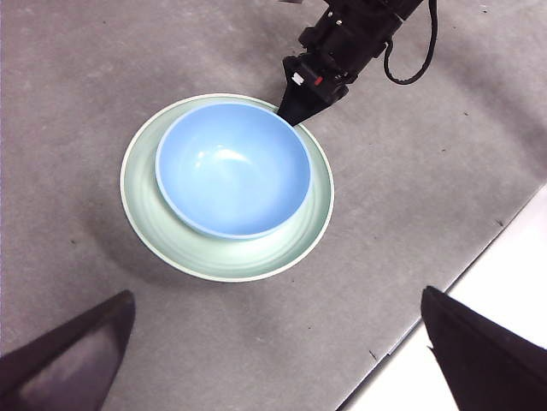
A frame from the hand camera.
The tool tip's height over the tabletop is 0.22 m.
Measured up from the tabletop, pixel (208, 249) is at 0.02 m.
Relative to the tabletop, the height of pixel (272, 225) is 0.03 m.
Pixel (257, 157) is 0.02 m above the tabletop.
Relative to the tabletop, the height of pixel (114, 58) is 0.00 m.
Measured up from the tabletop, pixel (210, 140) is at 0.03 m.
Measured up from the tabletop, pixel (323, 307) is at 0.00 m.
